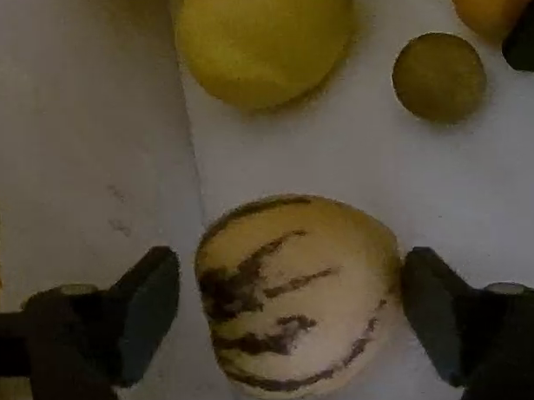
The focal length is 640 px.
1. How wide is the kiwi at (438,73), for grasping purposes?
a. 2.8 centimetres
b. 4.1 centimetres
a
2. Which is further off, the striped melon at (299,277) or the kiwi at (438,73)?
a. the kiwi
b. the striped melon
a
